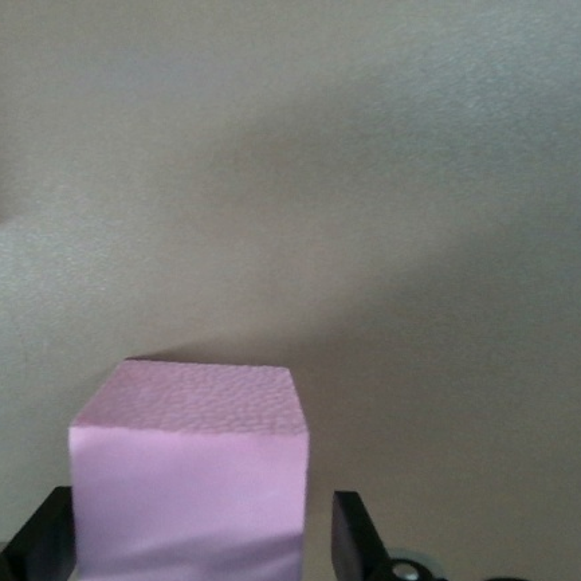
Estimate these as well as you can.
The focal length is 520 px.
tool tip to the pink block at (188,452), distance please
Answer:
About 4.7 cm from the pink block at (188,452).
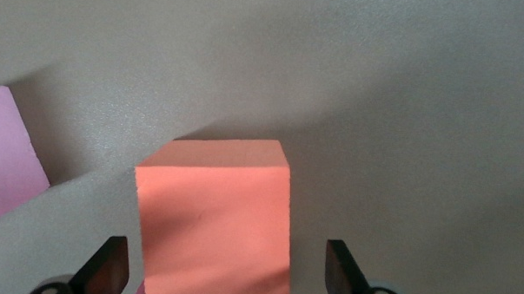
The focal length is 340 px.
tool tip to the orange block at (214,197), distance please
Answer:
About 4.4 cm from the orange block at (214,197).
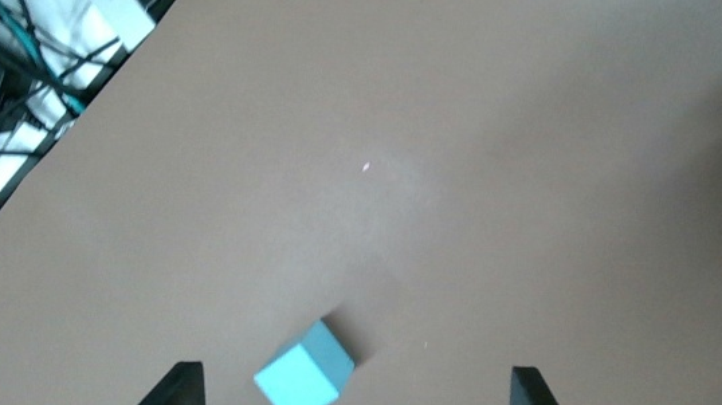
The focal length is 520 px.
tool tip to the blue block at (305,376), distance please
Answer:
About 32.1 cm from the blue block at (305,376).
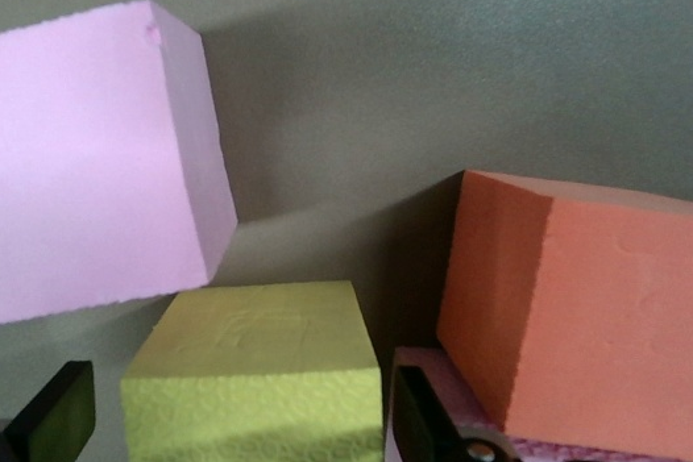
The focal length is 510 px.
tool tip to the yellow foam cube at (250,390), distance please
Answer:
About 5.2 cm from the yellow foam cube at (250,390).
